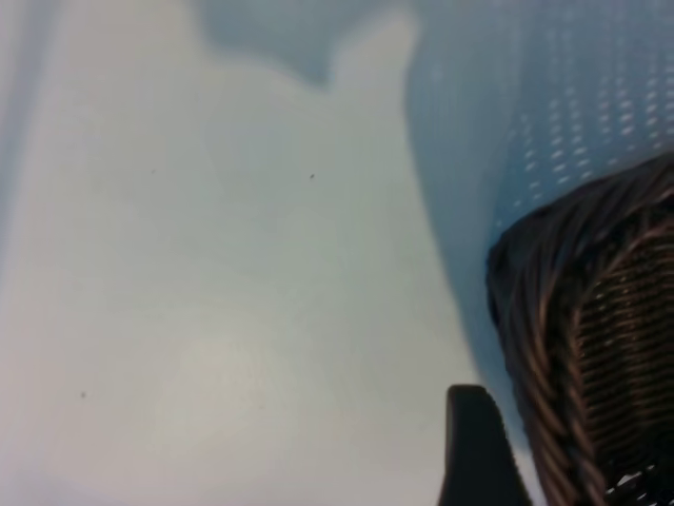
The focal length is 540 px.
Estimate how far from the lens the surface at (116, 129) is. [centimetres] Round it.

20 cm

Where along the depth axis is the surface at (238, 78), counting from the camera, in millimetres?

203 mm

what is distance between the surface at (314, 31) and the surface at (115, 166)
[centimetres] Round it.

9 cm

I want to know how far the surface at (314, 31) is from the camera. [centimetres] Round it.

20 cm

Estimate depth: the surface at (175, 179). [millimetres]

210 mm

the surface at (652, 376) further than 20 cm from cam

Yep

